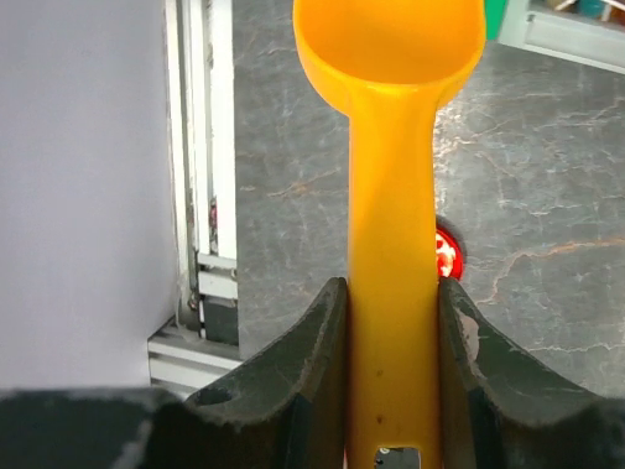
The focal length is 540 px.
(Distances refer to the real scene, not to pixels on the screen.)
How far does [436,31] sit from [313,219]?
0.947 ft

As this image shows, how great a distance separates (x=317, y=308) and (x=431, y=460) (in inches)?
1.70

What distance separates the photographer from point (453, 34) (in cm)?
13.2

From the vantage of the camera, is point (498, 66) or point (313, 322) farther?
point (498, 66)

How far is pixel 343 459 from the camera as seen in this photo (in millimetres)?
115

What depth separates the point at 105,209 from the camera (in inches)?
17.13

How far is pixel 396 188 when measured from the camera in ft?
0.418

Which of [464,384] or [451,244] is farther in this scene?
[451,244]

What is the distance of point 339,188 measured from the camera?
39.9 cm

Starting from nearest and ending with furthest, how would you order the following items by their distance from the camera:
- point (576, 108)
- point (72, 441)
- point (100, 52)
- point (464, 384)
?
point (72, 441), point (464, 384), point (576, 108), point (100, 52)

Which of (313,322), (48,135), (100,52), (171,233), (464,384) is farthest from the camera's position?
(171,233)

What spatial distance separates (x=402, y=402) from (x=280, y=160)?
0.995 ft

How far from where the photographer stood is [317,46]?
135 mm

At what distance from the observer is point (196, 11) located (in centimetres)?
41.4

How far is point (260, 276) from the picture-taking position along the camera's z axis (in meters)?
0.453

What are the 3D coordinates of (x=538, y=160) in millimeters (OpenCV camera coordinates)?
(152, -50, 340)

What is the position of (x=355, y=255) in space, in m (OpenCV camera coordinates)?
(0.011, 0.005, 0.129)

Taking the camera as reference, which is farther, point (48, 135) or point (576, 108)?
point (48, 135)

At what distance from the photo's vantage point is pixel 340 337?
111mm

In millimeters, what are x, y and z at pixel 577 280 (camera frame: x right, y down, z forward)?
(190, 33, 360)

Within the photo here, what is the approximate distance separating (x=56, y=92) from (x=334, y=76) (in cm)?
29.4

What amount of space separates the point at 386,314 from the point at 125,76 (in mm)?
366

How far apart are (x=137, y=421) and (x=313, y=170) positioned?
0.370 metres
